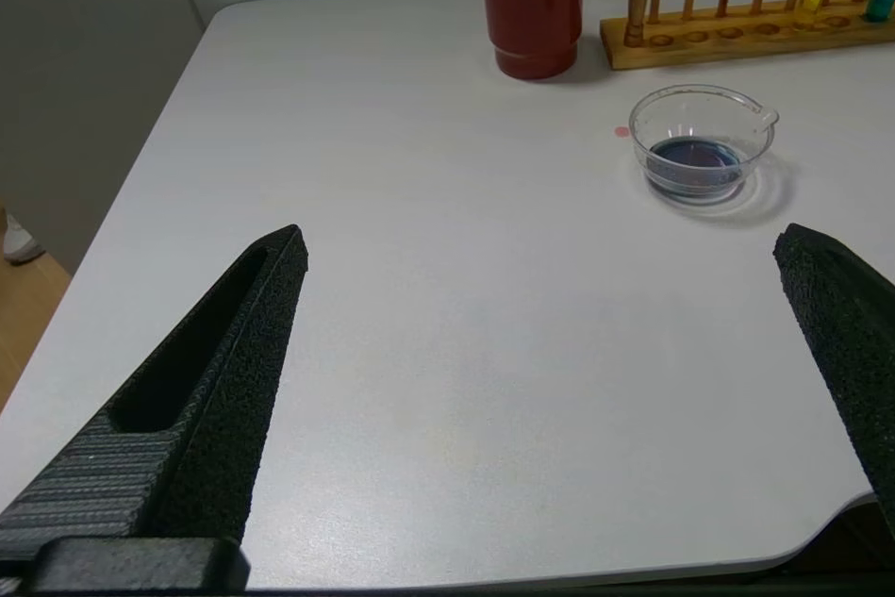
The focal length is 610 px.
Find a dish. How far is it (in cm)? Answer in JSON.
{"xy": [698, 90], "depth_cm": 41.2}
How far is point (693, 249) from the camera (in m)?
0.365
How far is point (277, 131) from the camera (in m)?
0.489
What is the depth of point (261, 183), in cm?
44.9
